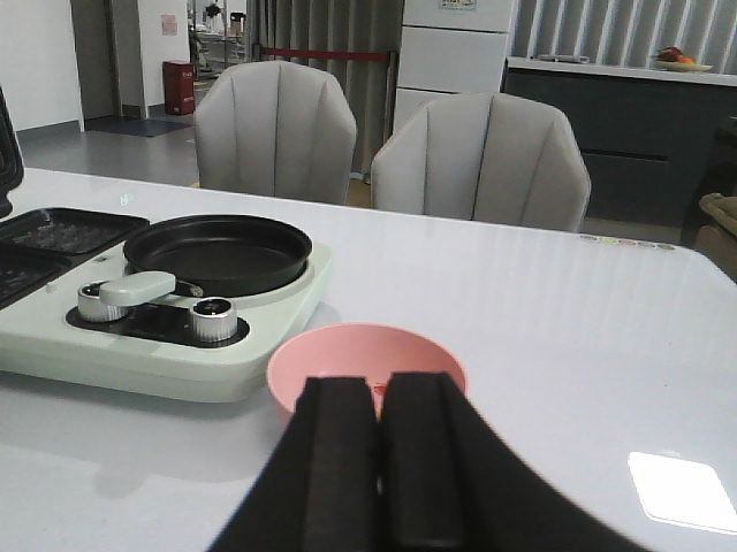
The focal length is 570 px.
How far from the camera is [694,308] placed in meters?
0.65

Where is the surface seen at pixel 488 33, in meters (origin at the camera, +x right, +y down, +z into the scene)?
(0.638, -1.186, 2.952)

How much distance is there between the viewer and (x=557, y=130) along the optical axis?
48.67 inches

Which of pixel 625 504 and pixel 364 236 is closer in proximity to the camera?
pixel 625 504

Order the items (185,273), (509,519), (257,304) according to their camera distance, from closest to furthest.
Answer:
1. (509,519)
2. (257,304)
3. (185,273)

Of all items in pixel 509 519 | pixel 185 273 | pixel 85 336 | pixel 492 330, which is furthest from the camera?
pixel 492 330

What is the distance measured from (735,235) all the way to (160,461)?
4.847 feet

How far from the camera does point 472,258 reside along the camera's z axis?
2.442 feet

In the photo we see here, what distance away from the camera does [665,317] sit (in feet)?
2.03

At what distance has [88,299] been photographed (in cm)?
39.9

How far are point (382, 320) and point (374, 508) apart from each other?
485 mm

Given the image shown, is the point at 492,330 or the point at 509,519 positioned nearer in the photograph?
the point at 509,519

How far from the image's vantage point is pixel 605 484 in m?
0.37

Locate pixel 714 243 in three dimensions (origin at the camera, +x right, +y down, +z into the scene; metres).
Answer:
(0.902, -0.051, 1.479)

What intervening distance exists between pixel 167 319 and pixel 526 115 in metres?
1.07

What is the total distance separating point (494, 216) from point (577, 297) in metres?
0.68

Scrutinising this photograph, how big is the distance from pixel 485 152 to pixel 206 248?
0.91 m

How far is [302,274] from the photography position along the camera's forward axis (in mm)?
497

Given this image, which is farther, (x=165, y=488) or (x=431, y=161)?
(x=431, y=161)

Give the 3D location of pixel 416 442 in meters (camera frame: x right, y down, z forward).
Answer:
(0.008, 0.029, 0.092)

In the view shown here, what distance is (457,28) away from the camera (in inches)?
117.72

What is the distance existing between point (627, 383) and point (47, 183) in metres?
0.88

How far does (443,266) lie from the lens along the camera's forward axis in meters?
0.71
